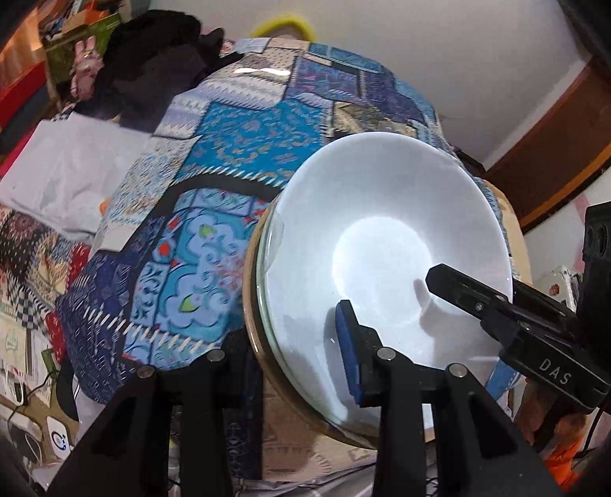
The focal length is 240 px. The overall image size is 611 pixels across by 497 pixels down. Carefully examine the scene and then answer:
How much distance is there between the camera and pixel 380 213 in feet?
0.491

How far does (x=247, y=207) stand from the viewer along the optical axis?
10.32 inches

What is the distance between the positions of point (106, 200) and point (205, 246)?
0.816 feet

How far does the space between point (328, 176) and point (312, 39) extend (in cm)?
153.1

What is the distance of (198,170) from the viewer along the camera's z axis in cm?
28.0

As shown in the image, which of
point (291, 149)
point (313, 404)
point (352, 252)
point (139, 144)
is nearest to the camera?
point (313, 404)

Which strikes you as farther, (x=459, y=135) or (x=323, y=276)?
(x=459, y=135)

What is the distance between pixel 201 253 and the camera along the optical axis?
21.5 centimetres

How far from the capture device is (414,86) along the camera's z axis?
1.316 meters

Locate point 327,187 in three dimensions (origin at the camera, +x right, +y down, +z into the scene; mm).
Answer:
(11, -31, 120)

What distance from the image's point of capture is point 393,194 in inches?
5.70

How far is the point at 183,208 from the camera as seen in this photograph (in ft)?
0.805

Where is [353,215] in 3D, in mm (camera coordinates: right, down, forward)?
(29, -20, 143)

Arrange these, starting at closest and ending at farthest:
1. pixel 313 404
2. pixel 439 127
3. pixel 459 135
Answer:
pixel 313 404, pixel 439 127, pixel 459 135

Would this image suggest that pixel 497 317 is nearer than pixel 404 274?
Yes

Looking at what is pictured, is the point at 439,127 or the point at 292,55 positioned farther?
the point at 439,127

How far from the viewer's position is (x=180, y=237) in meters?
0.221

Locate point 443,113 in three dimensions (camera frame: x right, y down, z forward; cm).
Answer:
(111.5, -108.3, 149.3)

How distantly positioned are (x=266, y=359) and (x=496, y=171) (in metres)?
2.635

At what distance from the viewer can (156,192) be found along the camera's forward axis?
0.282 metres

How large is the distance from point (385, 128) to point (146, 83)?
0.538m

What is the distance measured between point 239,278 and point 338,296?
115mm

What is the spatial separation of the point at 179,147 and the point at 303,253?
14.92 inches
